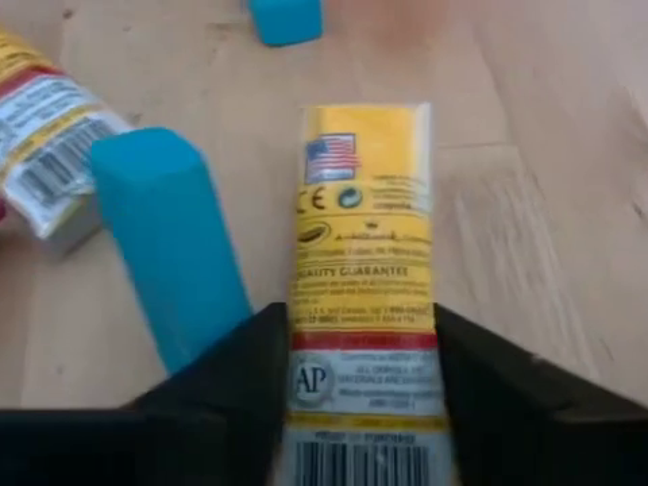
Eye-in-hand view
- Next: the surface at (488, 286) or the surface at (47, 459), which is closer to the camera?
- the surface at (47, 459)
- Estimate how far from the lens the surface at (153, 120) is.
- 120 millimeters
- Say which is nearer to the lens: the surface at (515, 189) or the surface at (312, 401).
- the surface at (312, 401)
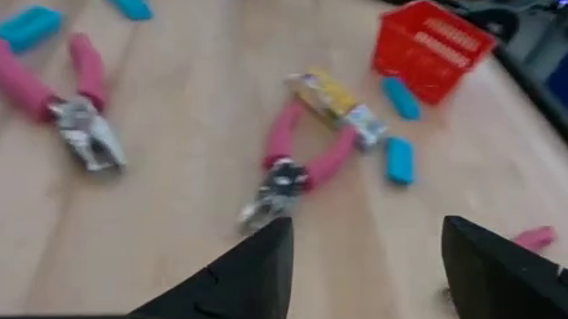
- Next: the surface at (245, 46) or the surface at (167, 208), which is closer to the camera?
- the surface at (167, 208)
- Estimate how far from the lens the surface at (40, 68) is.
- 307 millimeters
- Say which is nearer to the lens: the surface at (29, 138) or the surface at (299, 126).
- the surface at (29, 138)
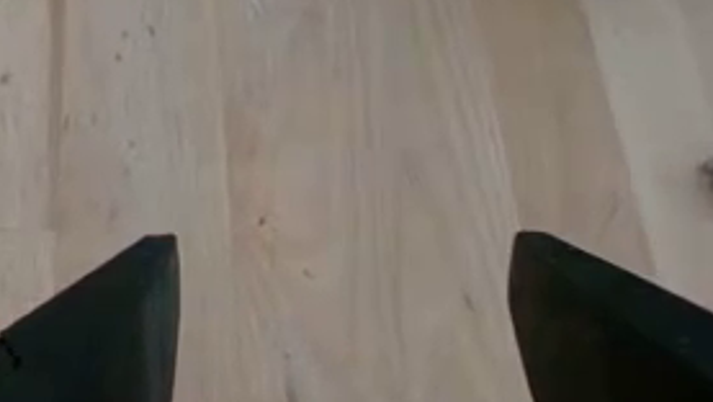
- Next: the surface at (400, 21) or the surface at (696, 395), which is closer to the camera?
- the surface at (696, 395)
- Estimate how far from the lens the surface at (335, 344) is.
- 227 millimeters
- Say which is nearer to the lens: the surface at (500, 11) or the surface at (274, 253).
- the surface at (274, 253)
